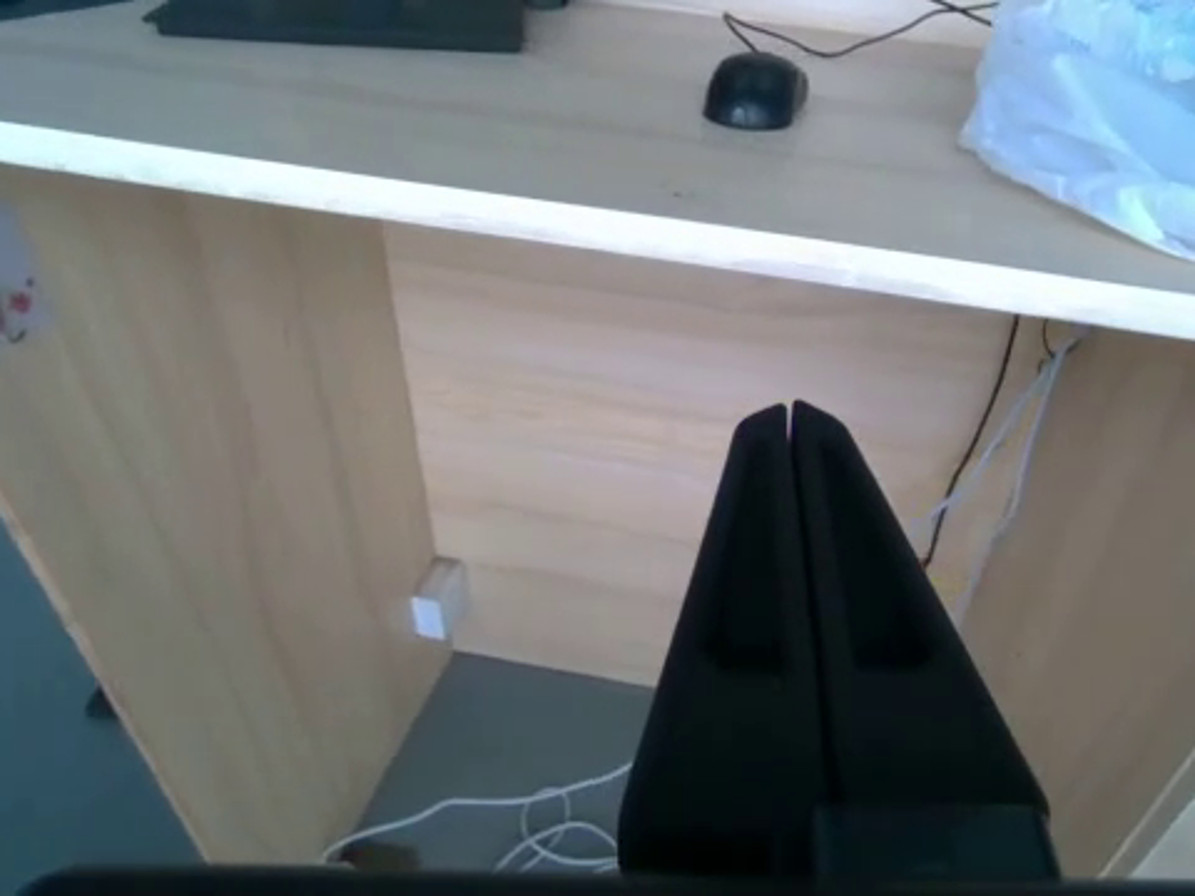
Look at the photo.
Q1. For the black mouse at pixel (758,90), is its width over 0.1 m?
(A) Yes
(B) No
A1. B

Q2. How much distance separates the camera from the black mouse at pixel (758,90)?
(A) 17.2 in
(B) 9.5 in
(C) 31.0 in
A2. A

